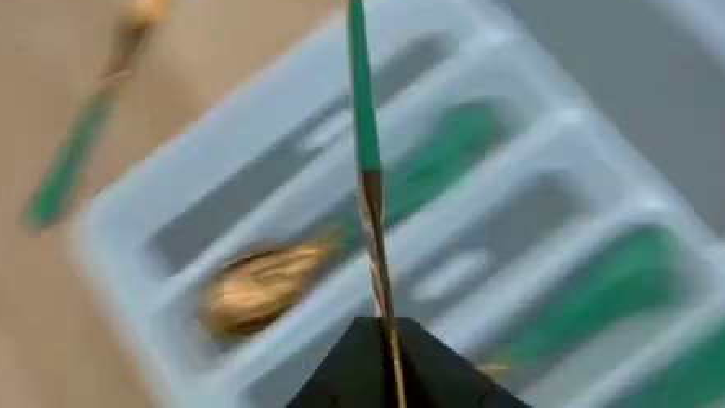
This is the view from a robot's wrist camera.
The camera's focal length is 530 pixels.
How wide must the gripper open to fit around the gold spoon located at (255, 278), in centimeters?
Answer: 3.8 cm
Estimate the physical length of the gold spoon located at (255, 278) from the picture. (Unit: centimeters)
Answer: 9.2 cm
